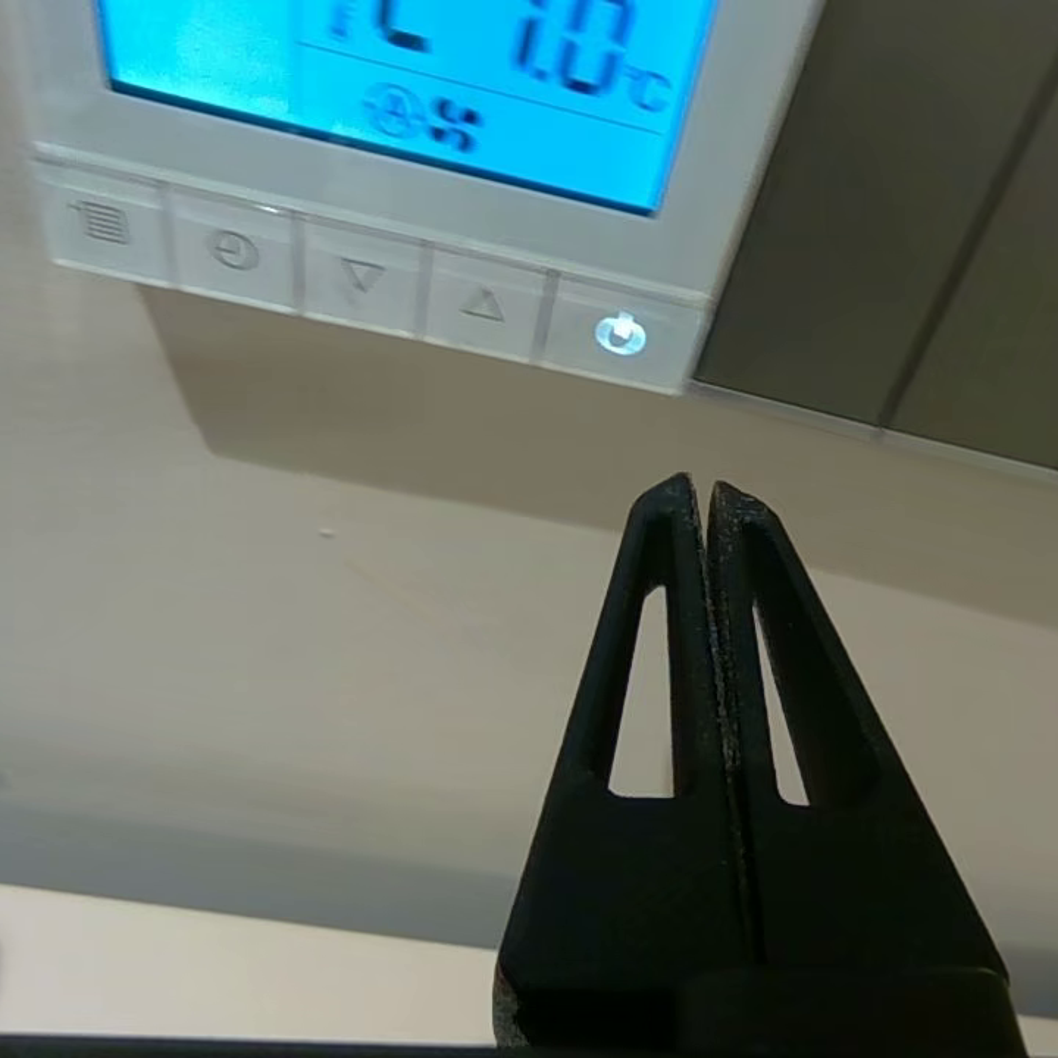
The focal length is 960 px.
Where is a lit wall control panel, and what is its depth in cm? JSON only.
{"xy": [753, 144], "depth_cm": 11.0}
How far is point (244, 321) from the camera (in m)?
0.15
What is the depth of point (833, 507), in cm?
17.1
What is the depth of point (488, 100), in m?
0.11
